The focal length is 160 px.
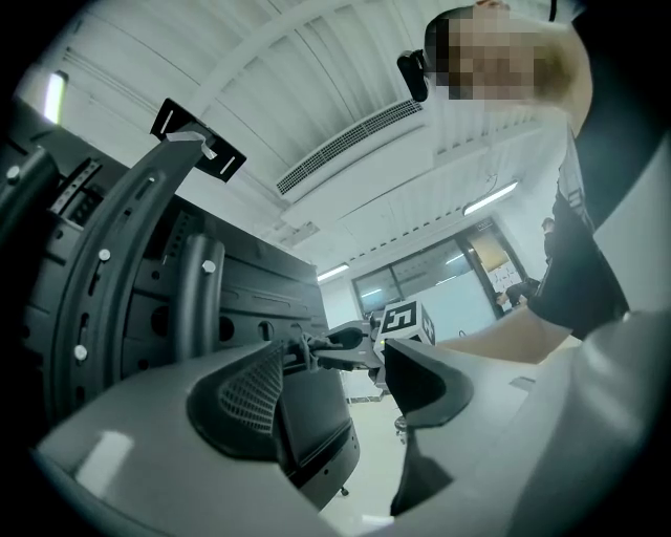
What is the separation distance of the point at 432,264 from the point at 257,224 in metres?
3.432

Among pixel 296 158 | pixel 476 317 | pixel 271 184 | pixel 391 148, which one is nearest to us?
pixel 391 148

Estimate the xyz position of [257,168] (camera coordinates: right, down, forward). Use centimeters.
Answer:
(-73.7, -92.6, 129.2)

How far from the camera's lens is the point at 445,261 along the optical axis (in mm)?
3043

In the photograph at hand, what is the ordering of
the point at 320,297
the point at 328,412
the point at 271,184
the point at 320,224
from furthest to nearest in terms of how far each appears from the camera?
the point at 320,224 → the point at 271,184 → the point at 320,297 → the point at 328,412

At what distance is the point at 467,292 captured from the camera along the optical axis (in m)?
2.618

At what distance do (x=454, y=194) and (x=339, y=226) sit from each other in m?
2.100

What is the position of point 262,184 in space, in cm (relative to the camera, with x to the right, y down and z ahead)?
(-74.6, -84.2, 146.1)

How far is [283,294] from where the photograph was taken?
406mm

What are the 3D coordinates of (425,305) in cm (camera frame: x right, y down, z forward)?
(186.8, 84.1, 296.0)

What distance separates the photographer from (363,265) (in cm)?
358.8

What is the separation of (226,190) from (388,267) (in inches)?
132.19

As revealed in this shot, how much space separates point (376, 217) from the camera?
2.432m

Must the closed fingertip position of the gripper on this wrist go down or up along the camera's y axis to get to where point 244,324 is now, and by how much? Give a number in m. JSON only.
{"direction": "down", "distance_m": 0.028}

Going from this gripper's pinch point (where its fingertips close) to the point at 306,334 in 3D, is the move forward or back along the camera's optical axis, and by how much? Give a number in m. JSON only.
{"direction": "forward", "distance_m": 0.150}

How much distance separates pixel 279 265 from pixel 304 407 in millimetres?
378

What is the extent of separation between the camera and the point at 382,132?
98.5 cm

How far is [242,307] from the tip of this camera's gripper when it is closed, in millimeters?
166

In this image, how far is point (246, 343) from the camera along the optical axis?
18.1cm

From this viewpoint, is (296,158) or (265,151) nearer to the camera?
(265,151)

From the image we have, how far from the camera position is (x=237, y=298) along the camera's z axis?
0.658 feet

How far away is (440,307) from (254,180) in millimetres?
3690

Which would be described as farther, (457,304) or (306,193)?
(457,304)

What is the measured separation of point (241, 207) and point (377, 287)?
3.072 meters

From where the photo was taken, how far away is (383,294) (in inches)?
135.87

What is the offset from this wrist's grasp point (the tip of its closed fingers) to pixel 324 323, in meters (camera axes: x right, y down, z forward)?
(-0.042, 0.145, 0.406)

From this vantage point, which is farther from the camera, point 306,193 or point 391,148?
point 306,193
